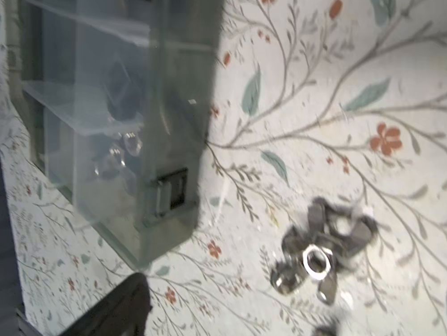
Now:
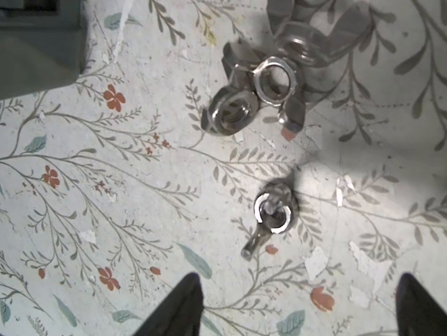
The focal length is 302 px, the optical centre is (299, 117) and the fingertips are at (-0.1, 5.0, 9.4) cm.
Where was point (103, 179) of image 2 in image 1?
[205, 303]
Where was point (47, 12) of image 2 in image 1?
[179, 204]
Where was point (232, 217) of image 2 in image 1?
out of view
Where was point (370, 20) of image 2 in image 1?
[374, 227]
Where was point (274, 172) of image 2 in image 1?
[322, 321]
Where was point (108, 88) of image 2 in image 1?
[210, 241]
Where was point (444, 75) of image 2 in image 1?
[430, 272]
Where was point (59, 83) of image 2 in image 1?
[182, 240]
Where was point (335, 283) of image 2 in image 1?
out of view
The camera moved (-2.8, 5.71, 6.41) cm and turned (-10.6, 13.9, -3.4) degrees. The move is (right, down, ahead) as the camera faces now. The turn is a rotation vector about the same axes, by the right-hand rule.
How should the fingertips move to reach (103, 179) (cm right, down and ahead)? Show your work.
Match in image 1: (205, 303)
Lens distortion: small, but non-square pixels can throw off triangulation
Estimated depth ≈ 18.1 cm
Right of the camera ≈ -11.8 cm
Down from the camera ≈ 3.4 cm
Offset = (right, down, depth) - fingertips = (-11.8, 3.4, 18.1) - (-0.1, 5.0, 9.4) = (-11.7, -1.6, 8.7) cm
If I closed now, would that point be between the fingertips? no
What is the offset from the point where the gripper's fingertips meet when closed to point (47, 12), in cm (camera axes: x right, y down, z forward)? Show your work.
Match in image 1: (179, 204)
Lens distortion: small, but non-square pixels can throw off triangulation
Estimated depth ≈ 13.3 cm
Right of the camera ≈ -11.1 cm
Down from the camera ≈ -4.3 cm
Offset = (right, down, depth) - fingertips = (-11.1, -4.3, 13.3) - (-0.1, 5.0, 9.4) = (-11.0, -9.3, 3.9) cm
If I closed now, would that point be between the fingertips? no
